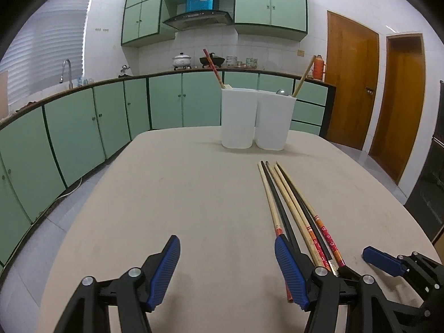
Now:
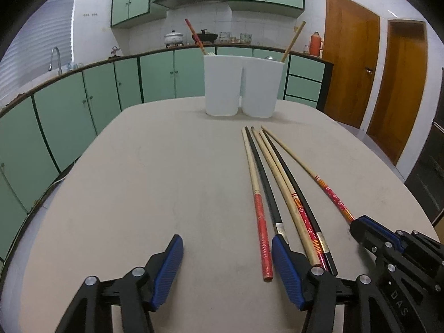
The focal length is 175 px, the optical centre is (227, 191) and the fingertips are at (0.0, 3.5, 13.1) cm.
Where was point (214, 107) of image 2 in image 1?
[229, 139]
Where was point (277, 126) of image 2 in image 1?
[289, 159]
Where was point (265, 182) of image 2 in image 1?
[284, 217]
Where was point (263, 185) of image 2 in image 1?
[282, 219]
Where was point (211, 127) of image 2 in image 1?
[228, 159]
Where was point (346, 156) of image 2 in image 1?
[352, 187]
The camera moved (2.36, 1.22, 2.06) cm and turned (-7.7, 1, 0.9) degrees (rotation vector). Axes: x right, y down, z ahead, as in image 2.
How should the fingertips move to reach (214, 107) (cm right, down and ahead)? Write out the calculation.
Match in image 1: (229, 139)
Lens distortion: too large to triangulate
Estimated depth ≈ 31.0 cm
Right of the camera ≈ -2.6 cm
Down from the camera ≈ -16.3 cm
From the fingertips = (right, down, depth) - fingertips = (-2.6, -16.3, 31.0) - (0.0, 3.5, 13.1) = (-2.6, -19.8, 17.9) cm
Between the fingers? no
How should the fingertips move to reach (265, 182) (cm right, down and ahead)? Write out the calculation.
Match in image 1: (284, 217)
Lens distortion: too large to triangulate
Estimated depth ≈ 17.7 cm
Right of the camera ≈ 4.0 cm
Down from the camera ≈ -0.9 cm
From the fingertips = (right, down, depth) - fingertips = (4.0, -0.9, 17.7) - (0.0, 3.5, 13.1) = (4.0, -4.4, 4.6) cm
Between the fingers? no
